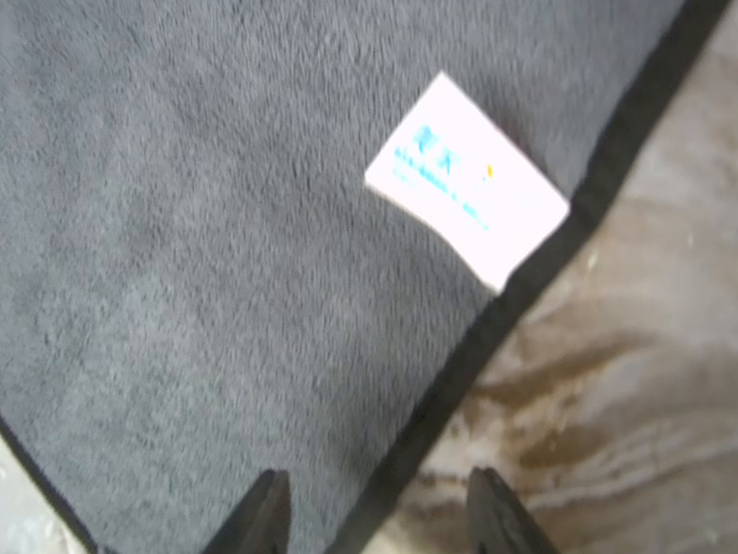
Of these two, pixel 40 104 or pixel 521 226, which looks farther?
pixel 40 104

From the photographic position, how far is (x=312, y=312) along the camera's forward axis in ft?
0.395

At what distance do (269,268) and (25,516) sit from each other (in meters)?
0.149

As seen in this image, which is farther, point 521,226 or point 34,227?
point 34,227

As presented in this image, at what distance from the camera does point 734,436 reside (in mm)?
86

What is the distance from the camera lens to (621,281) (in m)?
0.093

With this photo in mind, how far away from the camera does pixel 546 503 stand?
3.94 inches

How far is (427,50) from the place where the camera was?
0.348ft

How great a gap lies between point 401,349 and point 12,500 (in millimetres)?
179

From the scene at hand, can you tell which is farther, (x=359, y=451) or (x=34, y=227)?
(x=34, y=227)

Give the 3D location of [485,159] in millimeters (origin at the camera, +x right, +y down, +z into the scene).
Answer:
(30, -28, 100)

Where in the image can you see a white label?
(468,179)

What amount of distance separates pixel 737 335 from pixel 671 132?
0.045 m

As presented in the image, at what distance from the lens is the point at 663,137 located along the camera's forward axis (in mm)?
89

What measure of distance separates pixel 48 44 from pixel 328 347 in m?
0.160

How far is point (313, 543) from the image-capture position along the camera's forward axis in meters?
0.123

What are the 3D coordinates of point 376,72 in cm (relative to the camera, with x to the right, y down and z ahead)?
(0.2, -5.4, 11.1)

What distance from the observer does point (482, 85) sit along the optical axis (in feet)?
0.334
